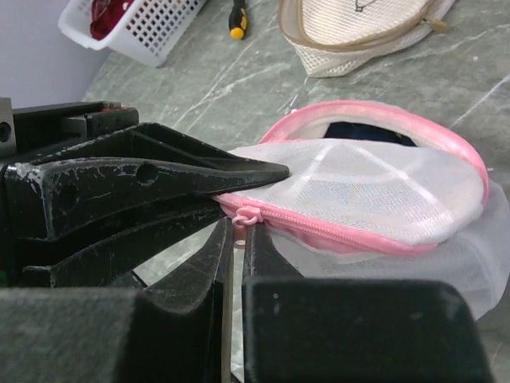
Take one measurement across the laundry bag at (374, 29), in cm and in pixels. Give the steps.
True span ≈ 16.9 cm
Opposite edges: (280, 29), (448, 29)
Apparent span = 448 - 280 = 168 px
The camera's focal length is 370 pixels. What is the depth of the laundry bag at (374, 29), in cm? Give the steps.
Distance from the camera = focal length · true span / apparent span = 370 · 16.9 / 168 = 37.2 cm
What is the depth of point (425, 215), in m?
0.153
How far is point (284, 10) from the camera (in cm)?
42.2
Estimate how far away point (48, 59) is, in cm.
69.3
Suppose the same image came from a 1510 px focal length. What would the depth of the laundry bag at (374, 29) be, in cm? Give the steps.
Distance from the camera = focal length · true span / apparent span = 1510 · 16.9 / 168 = 151.9 cm
